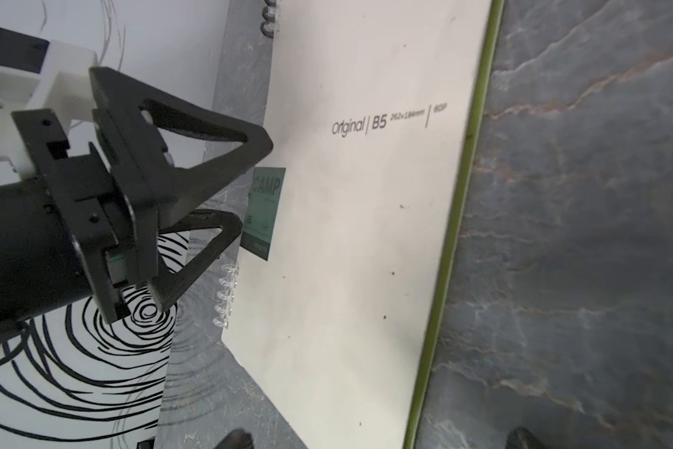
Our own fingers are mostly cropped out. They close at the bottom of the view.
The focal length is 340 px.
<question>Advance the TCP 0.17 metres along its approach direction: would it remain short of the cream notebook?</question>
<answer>no</answer>
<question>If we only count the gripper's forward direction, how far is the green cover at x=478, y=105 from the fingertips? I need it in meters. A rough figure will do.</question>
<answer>0.06 metres</answer>
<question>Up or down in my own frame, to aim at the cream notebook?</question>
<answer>up</answer>
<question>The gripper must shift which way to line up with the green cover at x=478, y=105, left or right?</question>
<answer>right</answer>
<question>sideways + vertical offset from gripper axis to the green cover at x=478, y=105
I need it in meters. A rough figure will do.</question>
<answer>right: 0.03 metres, then up: 0.08 metres</answer>
